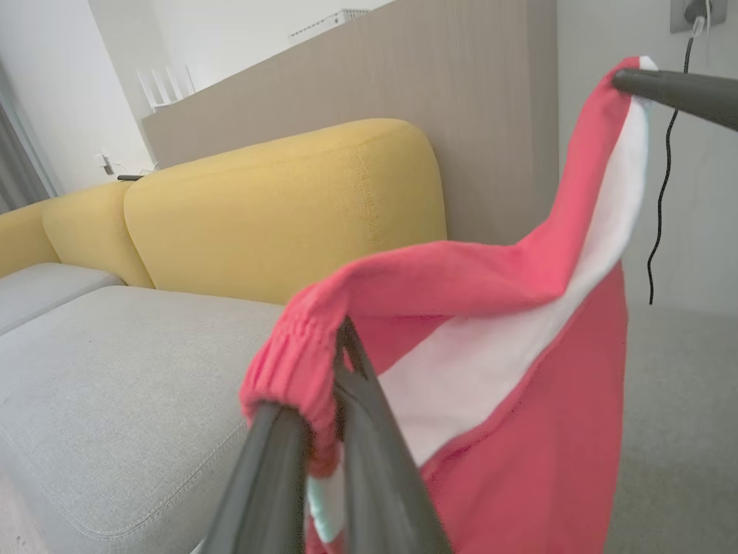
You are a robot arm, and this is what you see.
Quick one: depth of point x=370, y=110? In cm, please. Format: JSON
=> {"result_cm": 93.8}
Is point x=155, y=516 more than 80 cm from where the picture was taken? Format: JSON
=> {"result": false}
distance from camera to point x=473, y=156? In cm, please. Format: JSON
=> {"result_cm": 85.8}
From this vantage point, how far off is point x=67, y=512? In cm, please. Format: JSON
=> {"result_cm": 43.0}
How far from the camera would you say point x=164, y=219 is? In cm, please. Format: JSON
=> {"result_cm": 112.1}
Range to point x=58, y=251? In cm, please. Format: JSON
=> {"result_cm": 195.5}
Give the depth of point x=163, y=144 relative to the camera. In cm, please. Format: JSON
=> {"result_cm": 149.2}
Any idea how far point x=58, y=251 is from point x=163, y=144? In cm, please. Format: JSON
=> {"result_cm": 112.1}
